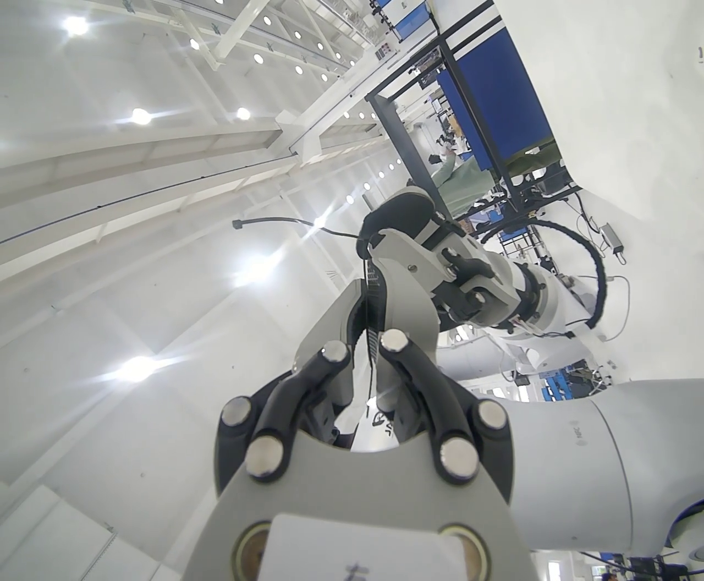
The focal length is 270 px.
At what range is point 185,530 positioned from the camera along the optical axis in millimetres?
3073

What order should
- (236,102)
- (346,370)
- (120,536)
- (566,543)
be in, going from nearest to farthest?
(346,370), (566,543), (120,536), (236,102)

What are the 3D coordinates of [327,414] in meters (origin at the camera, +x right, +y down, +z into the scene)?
(-0.011, 0.044, 0.084)

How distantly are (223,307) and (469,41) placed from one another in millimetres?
3936

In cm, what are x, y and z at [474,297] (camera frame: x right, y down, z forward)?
(7.8, 1.4, 18.4)

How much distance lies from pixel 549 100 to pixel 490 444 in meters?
0.666

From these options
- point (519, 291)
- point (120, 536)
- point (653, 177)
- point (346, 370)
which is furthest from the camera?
point (120, 536)

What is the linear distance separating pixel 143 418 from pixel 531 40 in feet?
15.050

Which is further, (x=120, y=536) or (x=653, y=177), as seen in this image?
(x=120, y=536)

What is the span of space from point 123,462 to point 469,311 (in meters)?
4.579

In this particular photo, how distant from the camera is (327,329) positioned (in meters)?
0.101

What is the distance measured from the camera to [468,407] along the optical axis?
0.243 feet

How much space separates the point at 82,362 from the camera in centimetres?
267.8

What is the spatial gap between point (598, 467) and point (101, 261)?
4.365m

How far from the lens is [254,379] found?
3907 mm

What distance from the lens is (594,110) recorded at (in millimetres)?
349

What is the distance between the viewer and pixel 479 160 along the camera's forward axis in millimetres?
1639

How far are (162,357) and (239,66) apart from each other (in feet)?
16.061

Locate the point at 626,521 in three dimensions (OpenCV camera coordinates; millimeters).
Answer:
(325, 304, 287)

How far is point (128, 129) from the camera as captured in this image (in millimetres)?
2880

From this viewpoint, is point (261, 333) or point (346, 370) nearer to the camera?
point (346, 370)

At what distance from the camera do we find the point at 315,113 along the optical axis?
5.021 meters
